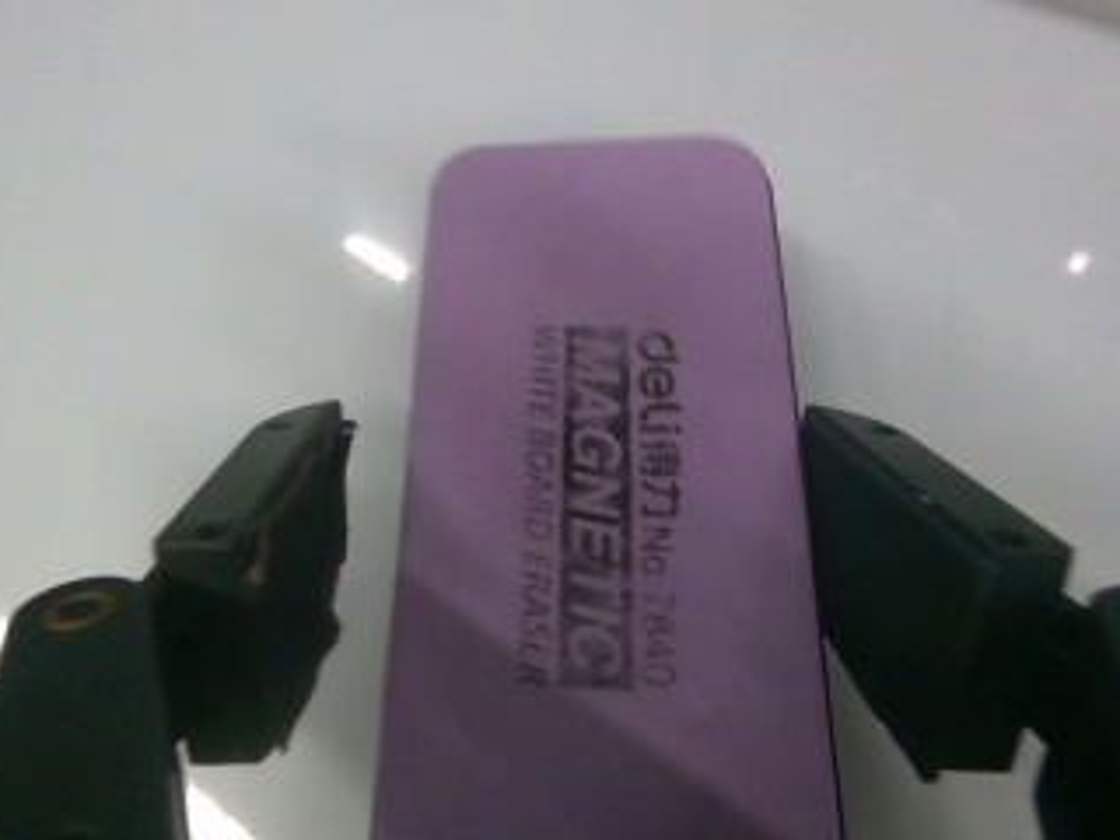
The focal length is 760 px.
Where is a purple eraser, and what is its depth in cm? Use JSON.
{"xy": [610, 705], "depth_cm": 7.5}
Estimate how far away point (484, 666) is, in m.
0.077
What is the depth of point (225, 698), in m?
0.070
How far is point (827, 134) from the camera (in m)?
0.147
